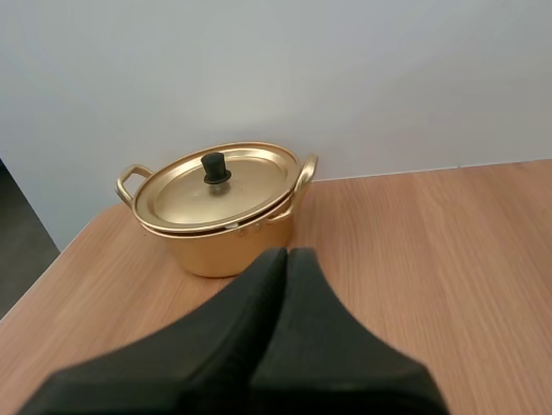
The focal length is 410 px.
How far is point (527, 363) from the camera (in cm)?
28.2
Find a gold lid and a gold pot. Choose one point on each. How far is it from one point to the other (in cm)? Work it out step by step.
Gold lid: pixel (195, 194), depth ≈ 39.9 cm
Gold pot: pixel (223, 204), depth ≈ 37.4 cm
Gap in the image plane ≈ 3.6 cm
Depth gap = 39.9 − 37.4 = 2.5 cm
Total distance = √(gap in the image plane² + depth gap²) = √(3.6² + 2.5²) = 4.4 cm
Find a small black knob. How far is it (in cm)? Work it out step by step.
Position in the image: (218, 173)
Opposite edges: (210, 154), (219, 182)
Apparent size = √((219 − 210)² + (182 − 154)²) = 29 px
Actual size ≈ 2.9 cm
Distance = focal length × actual size / apparent size = 410 × 2.9 / 29 = 41.0 cm
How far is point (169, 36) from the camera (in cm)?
44.7
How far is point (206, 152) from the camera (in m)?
0.47
